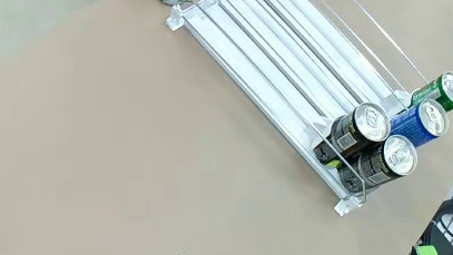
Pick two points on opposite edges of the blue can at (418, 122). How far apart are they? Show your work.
True size ≈ 5.0 cm
Edge pixels: (411, 108), (428, 142)
Apparent size = sqrt((428 - 411)^2 + (142 - 108)^2) = 38 px
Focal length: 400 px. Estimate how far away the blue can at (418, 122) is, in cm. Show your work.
Distance = focal length * true size / apparent size = 400 * 5.0 / 38 = 52.6 cm
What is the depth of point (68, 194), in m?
0.444
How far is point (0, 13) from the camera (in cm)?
132.4
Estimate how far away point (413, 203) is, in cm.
62.2
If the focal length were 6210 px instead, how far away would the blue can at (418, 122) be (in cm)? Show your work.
Distance = focal length * true size / apparent size = 6210 * 5.0 / 38 = 817.1 cm
